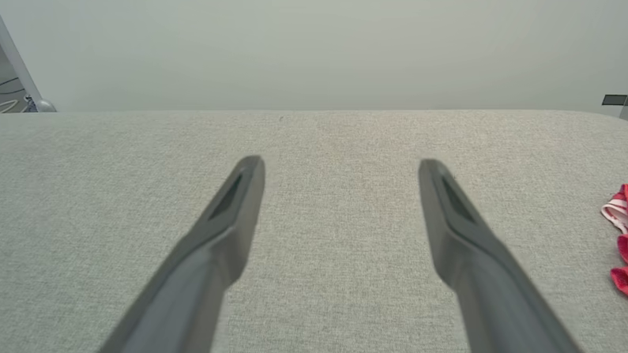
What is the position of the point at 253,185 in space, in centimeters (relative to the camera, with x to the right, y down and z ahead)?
(-1.6, 0.2, 10.2)

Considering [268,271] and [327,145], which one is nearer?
[268,271]

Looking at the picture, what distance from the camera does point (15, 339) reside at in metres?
0.277

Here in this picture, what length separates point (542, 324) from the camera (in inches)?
2.51

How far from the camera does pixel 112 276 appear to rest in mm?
311

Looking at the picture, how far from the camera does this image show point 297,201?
0.358 metres

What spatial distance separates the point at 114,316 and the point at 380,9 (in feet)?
1.778

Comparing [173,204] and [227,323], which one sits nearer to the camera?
[227,323]

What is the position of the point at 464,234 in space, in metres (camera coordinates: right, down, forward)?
(0.031, 0.012, 0.082)

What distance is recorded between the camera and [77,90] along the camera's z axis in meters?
0.849

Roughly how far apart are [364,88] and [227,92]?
0.273 m

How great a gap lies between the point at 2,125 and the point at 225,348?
50.8 cm

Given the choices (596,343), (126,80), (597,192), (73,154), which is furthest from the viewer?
(126,80)

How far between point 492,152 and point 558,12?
0.322m

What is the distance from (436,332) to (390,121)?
27.7cm

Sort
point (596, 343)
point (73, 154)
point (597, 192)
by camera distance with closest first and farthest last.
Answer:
point (596, 343) → point (597, 192) → point (73, 154)

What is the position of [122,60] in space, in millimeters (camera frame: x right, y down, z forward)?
(-385, -233, 769)

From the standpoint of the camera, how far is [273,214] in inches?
13.70

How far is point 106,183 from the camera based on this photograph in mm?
399

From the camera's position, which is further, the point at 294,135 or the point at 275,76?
the point at 275,76

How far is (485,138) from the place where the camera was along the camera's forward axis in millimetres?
427

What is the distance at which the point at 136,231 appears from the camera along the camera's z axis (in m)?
0.344

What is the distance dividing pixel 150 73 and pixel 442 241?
0.807 m
